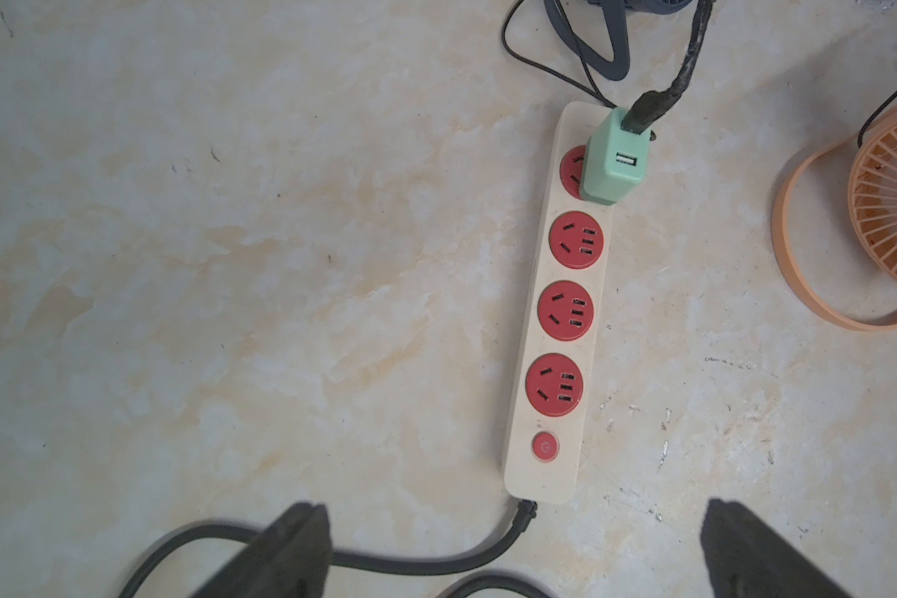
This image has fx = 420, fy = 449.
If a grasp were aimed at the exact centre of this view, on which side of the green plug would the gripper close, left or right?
Left
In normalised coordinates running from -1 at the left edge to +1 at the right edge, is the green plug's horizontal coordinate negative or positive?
Positive
